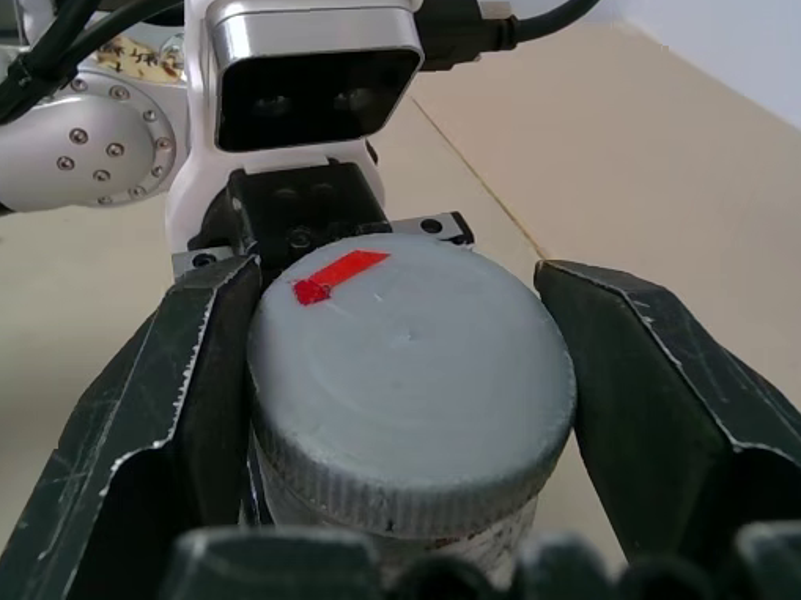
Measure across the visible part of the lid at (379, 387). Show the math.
True span ≈ 4.3 cm
Endpoints: (248, 338), (559, 456)
Span in pixels = √((559 - 248)² + (456 - 338)²) = 333 px
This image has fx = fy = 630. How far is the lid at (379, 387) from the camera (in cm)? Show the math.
Depth = focal length × true span / span in pixels = 630 × 4.3 / 333 = 8.1 cm
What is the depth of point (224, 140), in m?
0.14
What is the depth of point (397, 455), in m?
0.07
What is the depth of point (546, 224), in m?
0.47
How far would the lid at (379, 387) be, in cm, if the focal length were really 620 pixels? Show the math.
Depth = focal length × true span / span in pixels = 620 × 4.3 / 333 = 8.0 cm
